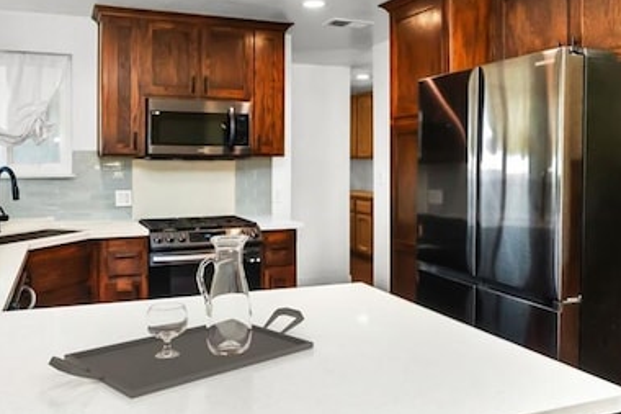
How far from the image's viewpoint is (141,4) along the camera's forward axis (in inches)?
137

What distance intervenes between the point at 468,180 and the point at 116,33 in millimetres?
2378

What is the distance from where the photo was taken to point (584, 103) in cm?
220

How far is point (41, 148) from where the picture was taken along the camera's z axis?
12.2ft

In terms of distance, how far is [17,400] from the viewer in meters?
0.98

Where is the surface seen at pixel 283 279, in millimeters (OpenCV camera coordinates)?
(-188, 472, 3866)

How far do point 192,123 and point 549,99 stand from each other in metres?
2.28

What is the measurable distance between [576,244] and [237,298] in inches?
59.0

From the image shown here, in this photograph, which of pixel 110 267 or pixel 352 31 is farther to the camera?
pixel 352 31

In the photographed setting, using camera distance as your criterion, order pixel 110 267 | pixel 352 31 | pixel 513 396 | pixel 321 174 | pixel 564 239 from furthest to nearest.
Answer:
pixel 321 174
pixel 352 31
pixel 110 267
pixel 564 239
pixel 513 396

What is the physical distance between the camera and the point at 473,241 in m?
2.62

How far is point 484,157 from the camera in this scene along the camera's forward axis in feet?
8.34

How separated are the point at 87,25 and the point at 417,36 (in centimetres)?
220

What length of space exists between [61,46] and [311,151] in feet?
8.85

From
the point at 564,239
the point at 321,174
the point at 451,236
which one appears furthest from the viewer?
the point at 321,174

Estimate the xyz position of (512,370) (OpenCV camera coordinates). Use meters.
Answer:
(0.41, 0.33, 1.24)

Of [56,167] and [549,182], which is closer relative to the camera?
[549,182]

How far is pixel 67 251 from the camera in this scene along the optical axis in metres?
3.11

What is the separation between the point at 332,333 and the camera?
143 centimetres

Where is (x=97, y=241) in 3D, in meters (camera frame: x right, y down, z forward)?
(-1.27, 0.20, 3.34)

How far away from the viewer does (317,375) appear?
1.14 meters

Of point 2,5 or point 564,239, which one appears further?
point 2,5

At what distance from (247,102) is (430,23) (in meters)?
1.34
